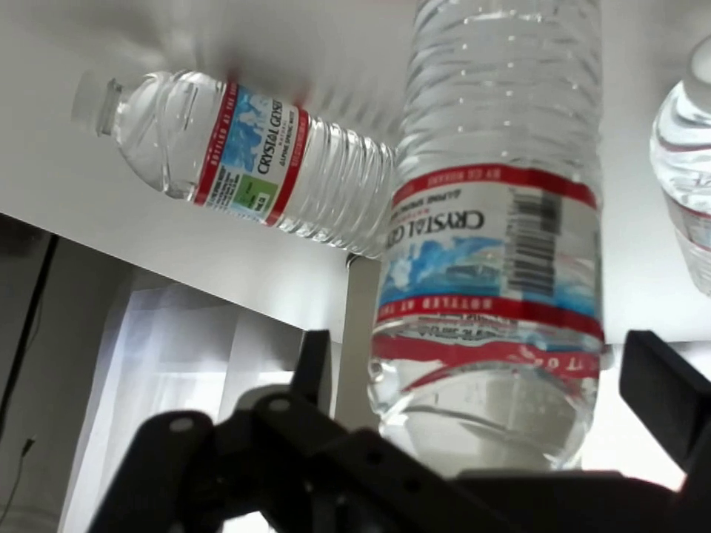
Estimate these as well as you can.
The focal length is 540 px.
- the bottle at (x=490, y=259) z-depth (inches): 5.2
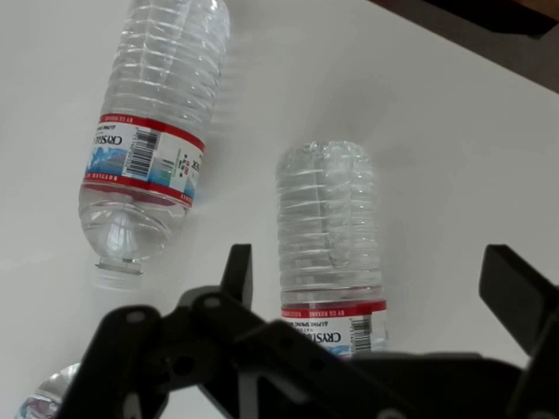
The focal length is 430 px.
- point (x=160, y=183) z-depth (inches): 9.8
